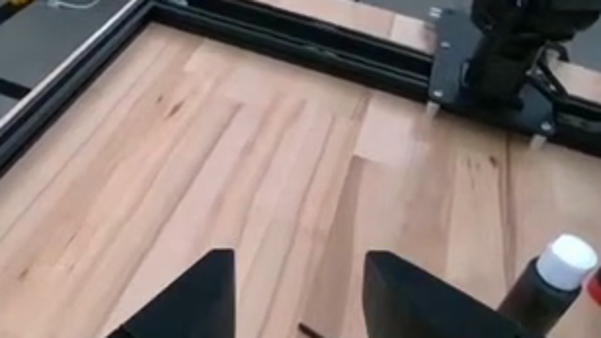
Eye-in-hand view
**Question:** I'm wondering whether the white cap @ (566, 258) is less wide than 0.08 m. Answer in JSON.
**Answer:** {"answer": true}

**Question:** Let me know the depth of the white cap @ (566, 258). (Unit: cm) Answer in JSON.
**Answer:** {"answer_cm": 36.9}

